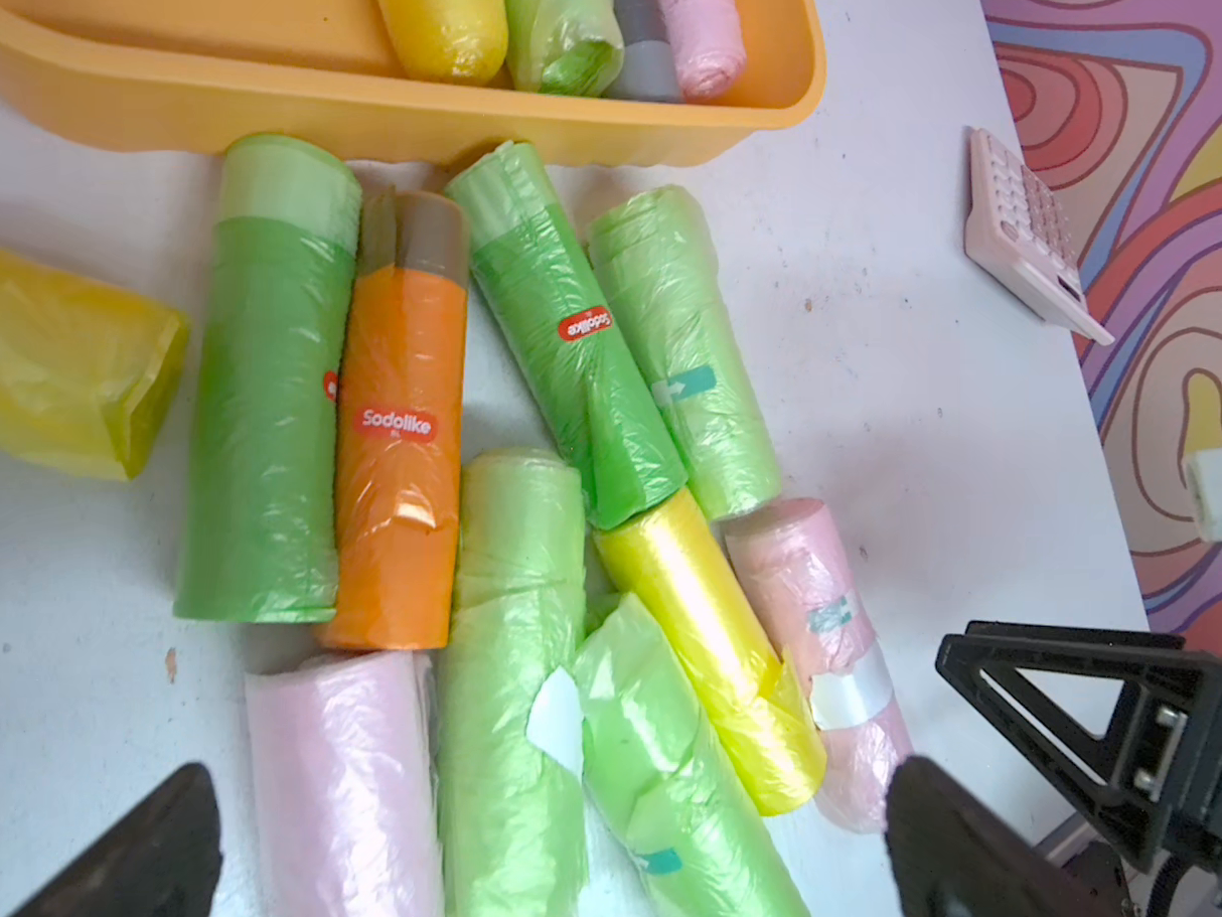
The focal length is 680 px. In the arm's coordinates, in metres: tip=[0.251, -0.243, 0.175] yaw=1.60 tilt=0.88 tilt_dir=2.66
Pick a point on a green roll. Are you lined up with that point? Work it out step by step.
Green roll: at (256, 551)
Spot straight below the gripper: (337, 709)
Gap right in the image: about -0.025 m
Gap up in the image: about 0.041 m
Image right, in the arm's axes = (cos(yaw), sin(yaw)) = (cos(1.60), sin(1.60)) = (-0.029, 1.000)
Image up, in the arm's axes = (-sin(yaw), cos(yaw)) = (-1.000, -0.029)
Move = gap right * image right + gap up * image up = -0.025 * (-0.029, 1.000) + 0.041 * (-1.000, -0.029) = (-0.040, -0.026) m
New position = tip + move = (0.251, -0.243) + (-0.040, -0.026) = (0.211, -0.269) m
Length of the move = sqrt((-0.040)^2 + (-0.026)^2) = 0.048 m
Lined up (within 0.02 m)? 0.048 >= 0.02, so no
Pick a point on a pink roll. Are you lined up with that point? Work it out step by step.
Pink roll: at (336, 719)
Spot straight below the gripper: (337, 709)
Gap right in the image: about 0.000 m
Gap up in the image: about -0.003 m
Image right, in the arm's axes = (cos(yaw), sin(yaw)) = (cos(1.60), sin(1.60)) = (-0.029, 1.000)
Image up, in the arm's axes = (-sin(yaw), cos(yaw)) = (-1.000, -0.029)
Move = gap right * image right + gap up * image up = 0.000 * (-0.029, 1.000) + (-0.003) * (-1.000, -0.029) = (0.003, 0.000) m
New position = tip + move = (0.251, -0.243) + (0.003, 0.000) = (0.254, -0.243) m
Length of the move = sqrt(0.003^2 + 0.000^2) = 0.003 m
Lined up (within 0.02 m)? 0.003 < 0.02, so yes
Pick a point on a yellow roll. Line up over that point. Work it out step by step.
Yellow roll: at (665, 560)
Spot straight below the gripper: (337, 709)
Gap right in the image: about 0.125 m
Gap up in the image: about 0.043 m
Image right, in the arm's axes = (cos(yaw), sin(yaw)) = (cos(1.60), sin(1.60)) = (-0.029, 1.000)
Image up, in the arm's axes = (-sin(yaw), cos(yaw)) = (-1.000, -0.029)
Move = gap right * image right + gap up * image up = 0.125 * (-0.029, 1.000) + 0.043 * (-1.000, -0.029) = (-0.047, 0.124) m
New position = tip + move = (0.251, -0.243) + (-0.047, 0.124) = (0.204, -0.119) m
Length of the move = sqrt((-0.047)^2 + 0.124^2) = 0.133 m
Lined up before moving (within 0.02 m)? 0.133 >= 0.02, so no
